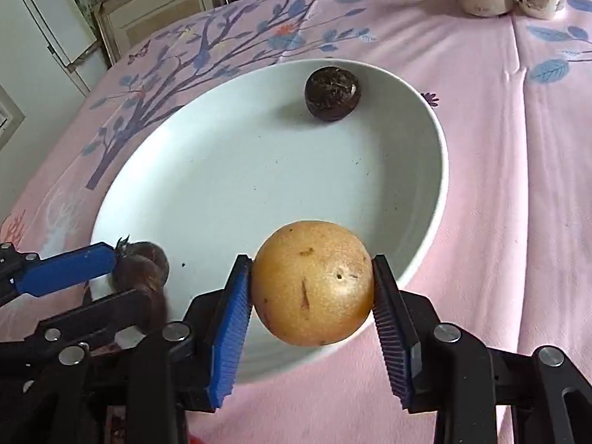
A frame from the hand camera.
The breadth of the yellow fruit is about 0.038 metres.
In this image, the depth of the yellow fruit is roughly 0.098 metres.
